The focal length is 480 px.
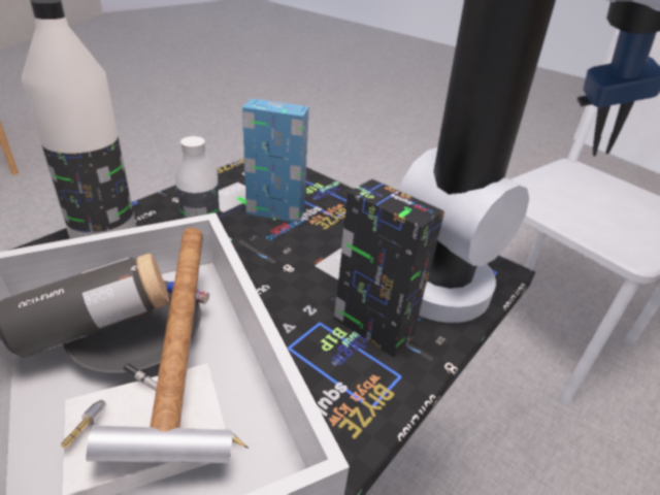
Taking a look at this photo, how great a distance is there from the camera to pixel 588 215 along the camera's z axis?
3.933 ft

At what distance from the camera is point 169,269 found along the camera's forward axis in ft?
2.085

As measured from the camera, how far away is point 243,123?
26.85 inches

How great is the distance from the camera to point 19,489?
0.401m

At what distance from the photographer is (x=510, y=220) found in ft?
1.810

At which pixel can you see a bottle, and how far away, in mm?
(75, 127), 553 mm

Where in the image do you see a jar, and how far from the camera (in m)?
[80, 305], 0.467 m

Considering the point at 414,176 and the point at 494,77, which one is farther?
the point at 414,176

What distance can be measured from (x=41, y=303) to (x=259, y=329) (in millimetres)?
210

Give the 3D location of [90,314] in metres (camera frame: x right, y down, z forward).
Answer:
(-0.236, 0.065, 0.471)

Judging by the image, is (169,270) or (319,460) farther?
(169,270)

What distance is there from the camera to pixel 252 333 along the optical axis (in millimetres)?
524

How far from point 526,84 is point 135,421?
1.577 ft

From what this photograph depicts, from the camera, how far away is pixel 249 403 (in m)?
0.484

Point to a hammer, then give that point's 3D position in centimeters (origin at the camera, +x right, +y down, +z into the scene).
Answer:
(169, 389), at (-14.1, 12.5, 42.1)

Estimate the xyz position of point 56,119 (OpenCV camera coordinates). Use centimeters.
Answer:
(-31.1, -14.6, 54.3)

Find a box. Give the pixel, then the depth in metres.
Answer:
[385,263], 0.495 metres

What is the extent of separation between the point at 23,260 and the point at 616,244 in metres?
1.146

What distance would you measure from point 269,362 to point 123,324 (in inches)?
7.72

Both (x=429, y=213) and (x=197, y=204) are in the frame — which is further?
(x=197, y=204)

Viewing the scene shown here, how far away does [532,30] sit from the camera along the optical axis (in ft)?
1.381
